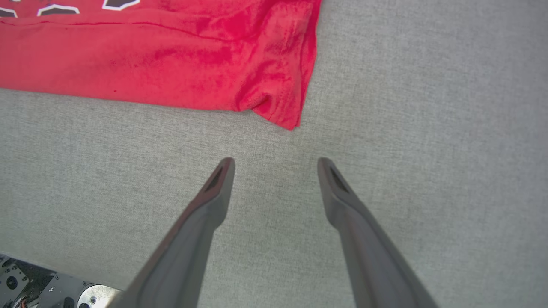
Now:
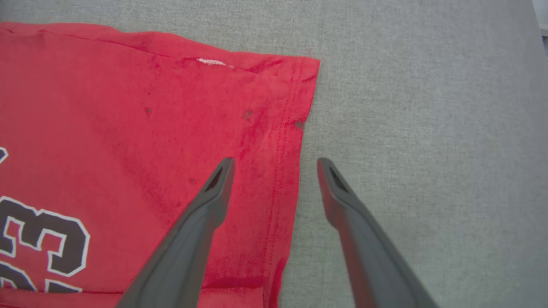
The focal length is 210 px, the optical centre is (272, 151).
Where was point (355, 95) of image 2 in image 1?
[421, 24]
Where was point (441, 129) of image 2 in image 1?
[500, 71]
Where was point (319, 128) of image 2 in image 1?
[383, 53]
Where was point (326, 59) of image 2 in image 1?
out of view
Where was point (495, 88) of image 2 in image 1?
out of view
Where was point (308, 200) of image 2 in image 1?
[365, 122]
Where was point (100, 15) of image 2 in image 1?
out of view
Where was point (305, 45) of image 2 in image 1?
out of view
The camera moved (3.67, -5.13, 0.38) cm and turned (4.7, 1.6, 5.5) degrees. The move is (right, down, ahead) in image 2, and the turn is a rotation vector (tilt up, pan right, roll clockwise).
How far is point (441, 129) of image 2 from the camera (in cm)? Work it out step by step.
In image 1: (500, 71)
Lens distortion: too large to triangulate
Depth by eye ~ 16.6 cm
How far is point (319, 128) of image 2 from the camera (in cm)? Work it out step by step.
In image 1: (383, 53)
Lens distortion: small
Without the rotation = (383, 53) rotated by (-4.7, -1.6, -5.5) degrees = (363, 65)
Shift in y = 65 - 128 = -63 px
Pixels from centre = 65 - 151 = -86 px
Depth = (focal length * move down - pixels from centre * move ahead) / shift = (210 * (-5.13) - (-86) * 0.38) / (-63) = (-1077.3 - (-32.68)) / (-63) = -1044.62 / (-63) = 16.6 cm
